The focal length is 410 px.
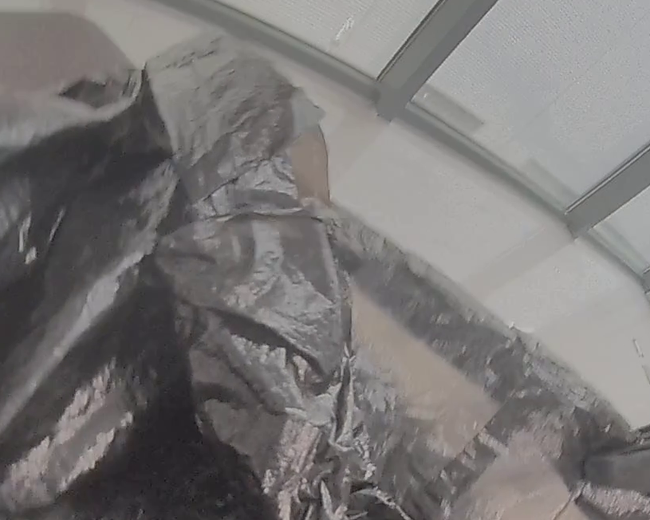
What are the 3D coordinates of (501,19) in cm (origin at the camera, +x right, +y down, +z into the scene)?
(60.8, -82.4, 125.0)

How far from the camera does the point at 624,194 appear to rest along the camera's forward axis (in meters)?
1.92

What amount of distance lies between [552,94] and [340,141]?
3.314 ft

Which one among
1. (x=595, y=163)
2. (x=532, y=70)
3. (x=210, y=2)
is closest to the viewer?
(x=210, y=2)

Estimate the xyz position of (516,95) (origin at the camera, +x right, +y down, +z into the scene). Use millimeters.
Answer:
(759, -654, 1505)

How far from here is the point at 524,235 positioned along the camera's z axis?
1622mm

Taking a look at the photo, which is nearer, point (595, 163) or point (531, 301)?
point (531, 301)

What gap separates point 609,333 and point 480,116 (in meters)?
1.17

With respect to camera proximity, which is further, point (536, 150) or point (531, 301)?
point (536, 150)

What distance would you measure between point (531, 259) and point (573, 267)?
19.04 inches

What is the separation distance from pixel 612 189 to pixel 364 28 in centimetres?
158.2

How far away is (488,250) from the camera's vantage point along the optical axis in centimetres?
133.2

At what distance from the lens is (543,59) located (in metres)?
1.38

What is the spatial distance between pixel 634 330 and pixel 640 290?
0.86 meters

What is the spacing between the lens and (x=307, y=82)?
1.26 meters

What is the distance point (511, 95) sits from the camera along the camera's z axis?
1.51 meters

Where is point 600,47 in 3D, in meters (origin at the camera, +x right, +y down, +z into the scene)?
(1.069, -0.830, 1.340)

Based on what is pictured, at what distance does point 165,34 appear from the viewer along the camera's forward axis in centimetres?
100.7

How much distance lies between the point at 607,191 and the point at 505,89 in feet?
3.22

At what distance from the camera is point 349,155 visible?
3.776 feet

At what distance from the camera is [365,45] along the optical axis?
1.35 meters

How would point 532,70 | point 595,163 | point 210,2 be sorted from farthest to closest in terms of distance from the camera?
1. point 595,163
2. point 532,70
3. point 210,2

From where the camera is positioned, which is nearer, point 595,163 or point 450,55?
point 450,55
